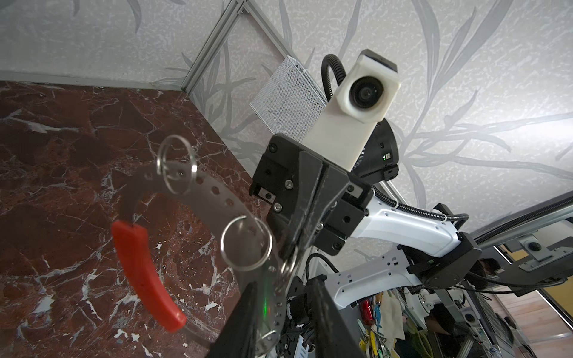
Pixel [360, 95] sits 5.4 inches from the camera.
When pixel [409, 165] and pixel [457, 253] are compared by distance to the camera, the closer is pixel [457, 253].
Taking depth into account, pixel [386, 44] and pixel [457, 253] are 20.9 inches apart.
Between pixel [289, 31] and pixel [319, 237], the one that comes first in depth is pixel [319, 237].
In camera coordinates, pixel [491, 104] has a depth of 21.3 inches.
Seen from the camera, pixel [386, 44] lies at a depth of 22.5 inches.
